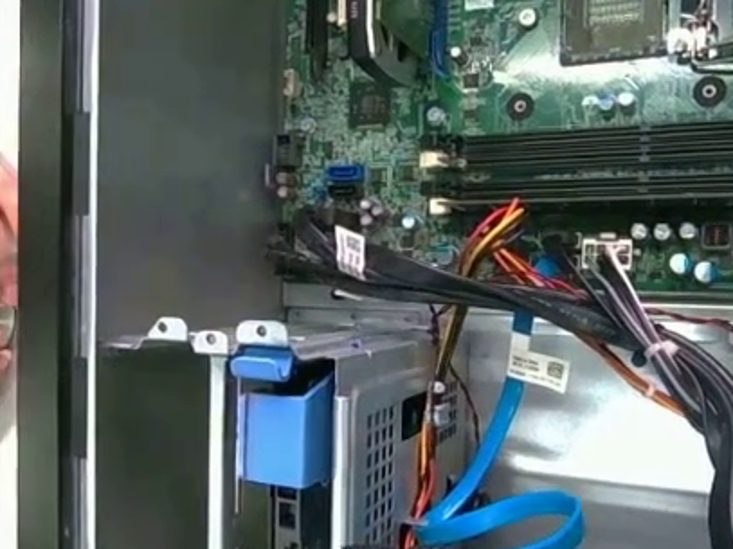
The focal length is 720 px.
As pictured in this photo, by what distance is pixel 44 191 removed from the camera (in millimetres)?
218

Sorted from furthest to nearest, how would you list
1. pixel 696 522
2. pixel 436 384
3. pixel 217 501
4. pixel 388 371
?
pixel 696 522 > pixel 436 384 > pixel 388 371 > pixel 217 501

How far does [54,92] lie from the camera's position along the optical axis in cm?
21.7

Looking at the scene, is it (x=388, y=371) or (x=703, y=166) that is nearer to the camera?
(x=388, y=371)

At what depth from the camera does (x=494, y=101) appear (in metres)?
0.32

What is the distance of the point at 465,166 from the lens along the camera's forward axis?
1.044ft

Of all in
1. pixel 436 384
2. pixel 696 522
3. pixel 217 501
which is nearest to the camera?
pixel 217 501

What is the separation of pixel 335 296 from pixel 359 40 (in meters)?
0.13

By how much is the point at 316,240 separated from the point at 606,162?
122 mm

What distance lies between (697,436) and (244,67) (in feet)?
0.84

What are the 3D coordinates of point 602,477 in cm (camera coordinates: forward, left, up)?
(31.7, -10.5, -9.1)

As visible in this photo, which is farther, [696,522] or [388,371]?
[696,522]

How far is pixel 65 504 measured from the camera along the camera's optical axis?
21.7cm

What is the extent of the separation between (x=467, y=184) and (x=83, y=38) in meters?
0.17

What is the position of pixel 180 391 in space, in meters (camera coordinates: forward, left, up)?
(0.291, 0.077, -0.048)

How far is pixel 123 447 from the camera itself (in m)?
0.24

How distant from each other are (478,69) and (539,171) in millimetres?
57

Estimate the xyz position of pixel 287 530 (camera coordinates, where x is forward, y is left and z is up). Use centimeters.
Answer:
(20.7, 2.3, -7.5)

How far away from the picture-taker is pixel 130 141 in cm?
24.0

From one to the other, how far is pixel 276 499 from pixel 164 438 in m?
0.09

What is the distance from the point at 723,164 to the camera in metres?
0.28

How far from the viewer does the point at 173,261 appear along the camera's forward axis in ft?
0.89

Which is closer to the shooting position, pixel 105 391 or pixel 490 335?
pixel 105 391
